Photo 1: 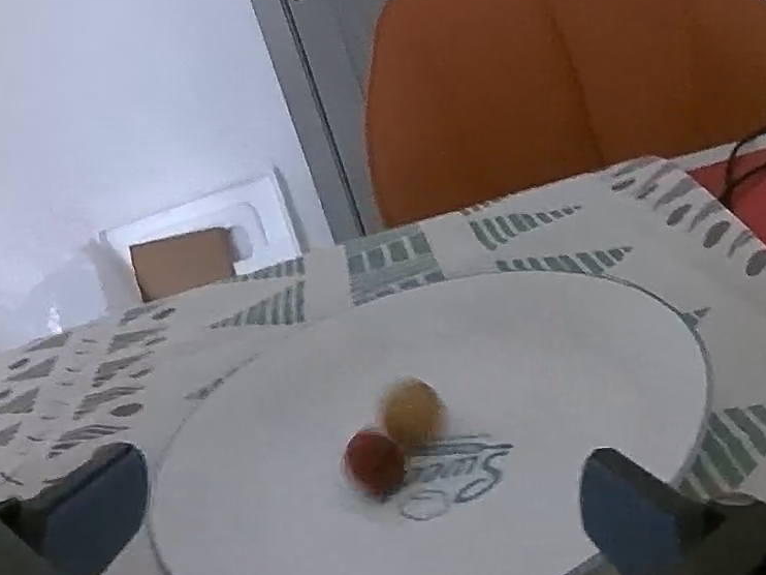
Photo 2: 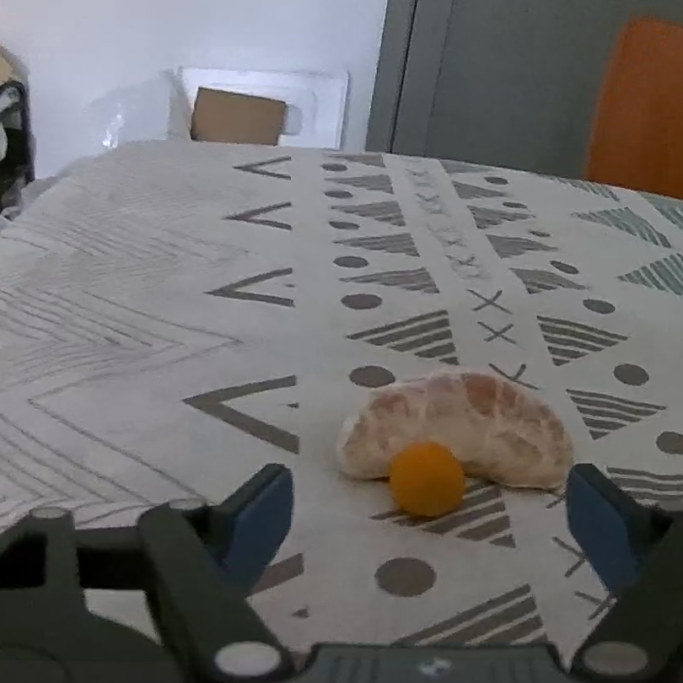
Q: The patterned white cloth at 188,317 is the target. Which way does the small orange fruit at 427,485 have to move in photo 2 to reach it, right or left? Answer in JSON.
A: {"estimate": "left"}
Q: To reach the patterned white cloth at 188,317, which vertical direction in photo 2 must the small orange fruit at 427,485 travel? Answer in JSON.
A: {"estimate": "up"}
